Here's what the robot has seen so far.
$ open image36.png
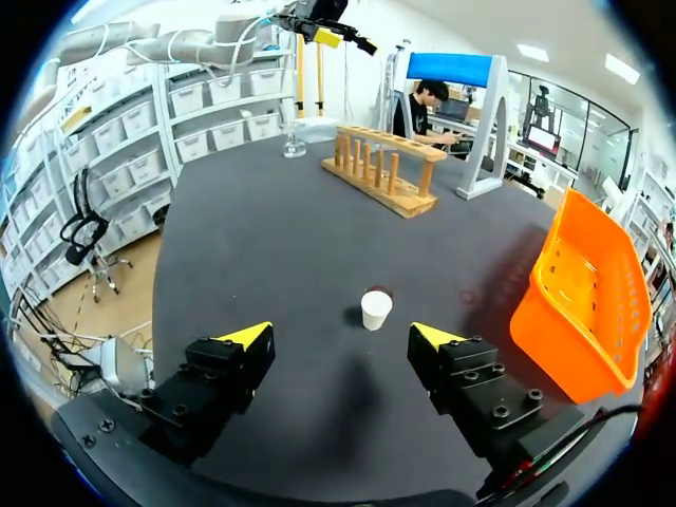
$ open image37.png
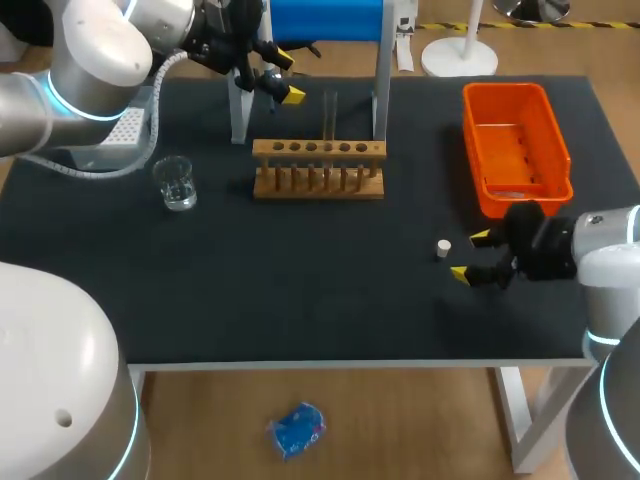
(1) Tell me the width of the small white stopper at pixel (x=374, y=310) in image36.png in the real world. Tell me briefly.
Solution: Approximately 2.0 cm.
